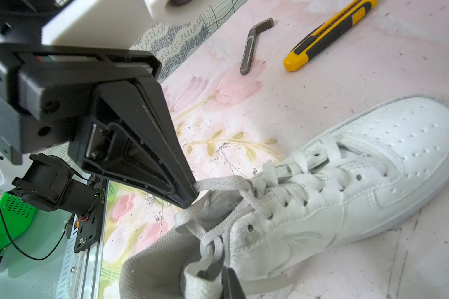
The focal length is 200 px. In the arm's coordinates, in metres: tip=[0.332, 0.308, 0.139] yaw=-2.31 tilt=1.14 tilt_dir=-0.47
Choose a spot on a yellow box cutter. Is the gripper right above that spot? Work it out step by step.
Yellow box cutter: at (331, 30)
Going straight down, the gripper lands at: (279, 296)
Offset right in the image ≈ 0.134 m
Offset up in the image ≈ 0.295 m
Image right, in the arm's axes = (cos(yaw), sin(yaw)) = (cos(-2.31), sin(-2.31)) = (-0.674, -0.739)
Image up, in the arm's axes = (-sin(yaw), cos(yaw)) = (0.739, -0.674)
Move = offset right × image right + offset up × image up = 0.134 × (-0.674, -0.739) + 0.295 × (0.739, -0.674) = (0.128, -0.298) m
New position = tip + move = (0.332, 0.308) + (0.128, -0.298) = (0.460, 0.010) m
Length of the move = √(0.128² + (-0.298)²) = 0.324 m
Lined up (within 0.02 m)? 0.324 ≥ 0.02, so no
